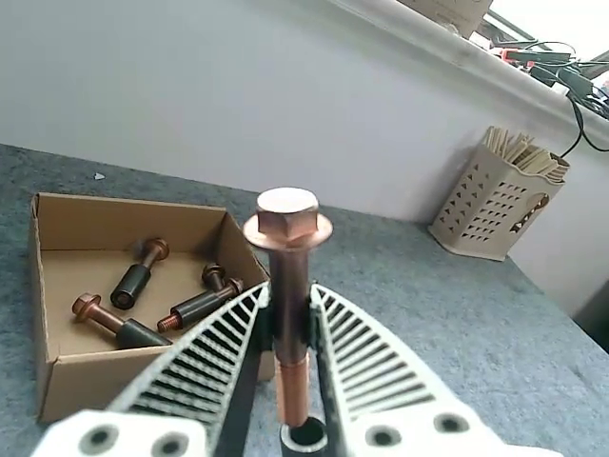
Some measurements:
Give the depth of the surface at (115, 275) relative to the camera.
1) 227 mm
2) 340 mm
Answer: 2
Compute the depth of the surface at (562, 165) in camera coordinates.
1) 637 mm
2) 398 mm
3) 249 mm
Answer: 1
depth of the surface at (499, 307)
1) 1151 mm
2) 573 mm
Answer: 2
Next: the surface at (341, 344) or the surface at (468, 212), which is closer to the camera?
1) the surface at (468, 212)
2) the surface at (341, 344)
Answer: 2
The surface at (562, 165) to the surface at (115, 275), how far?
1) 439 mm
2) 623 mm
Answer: 2
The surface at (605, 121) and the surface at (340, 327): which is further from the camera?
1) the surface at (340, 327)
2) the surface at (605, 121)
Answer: 2
